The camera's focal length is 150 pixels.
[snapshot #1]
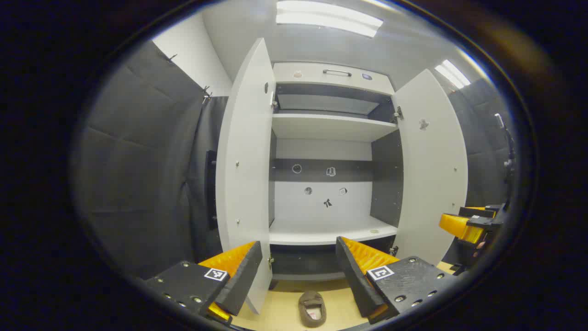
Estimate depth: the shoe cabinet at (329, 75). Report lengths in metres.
0.516 m.
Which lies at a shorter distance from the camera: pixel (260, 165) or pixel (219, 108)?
It's pixel (260, 165).
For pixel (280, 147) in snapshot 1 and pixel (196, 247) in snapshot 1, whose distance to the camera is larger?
Pixel (196, 247) in snapshot 1 lies farther out.
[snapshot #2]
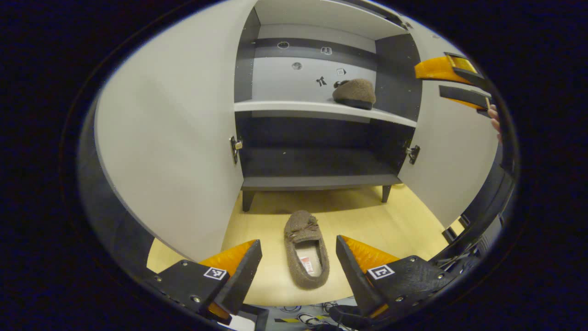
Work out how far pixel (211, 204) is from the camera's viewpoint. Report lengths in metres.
About 0.186 m.
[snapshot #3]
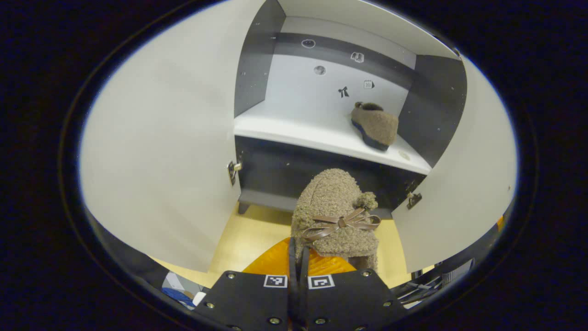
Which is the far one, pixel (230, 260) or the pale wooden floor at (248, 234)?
Probably the pale wooden floor at (248, 234).
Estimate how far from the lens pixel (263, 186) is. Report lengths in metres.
0.331 m.
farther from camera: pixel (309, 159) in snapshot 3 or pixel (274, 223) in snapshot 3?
Pixel (309, 159) in snapshot 3, it's more distant.
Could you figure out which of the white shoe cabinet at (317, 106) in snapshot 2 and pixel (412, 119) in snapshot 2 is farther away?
pixel (412, 119) in snapshot 2
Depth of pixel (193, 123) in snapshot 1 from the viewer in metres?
The depth is 1.069 m.
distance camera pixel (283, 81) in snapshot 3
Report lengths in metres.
Approximately 0.380 m.
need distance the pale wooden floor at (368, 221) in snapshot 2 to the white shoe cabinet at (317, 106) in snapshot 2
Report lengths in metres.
Estimated: 0.385 m.
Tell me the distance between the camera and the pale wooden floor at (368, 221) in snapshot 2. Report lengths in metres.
The camera is 0.376 m from the pale wooden floor at (368, 221) in snapshot 2.
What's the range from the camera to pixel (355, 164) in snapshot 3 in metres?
0.460 m from the camera.
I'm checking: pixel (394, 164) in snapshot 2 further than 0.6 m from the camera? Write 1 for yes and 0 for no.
0
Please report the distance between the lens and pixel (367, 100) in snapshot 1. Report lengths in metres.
0.577 m.
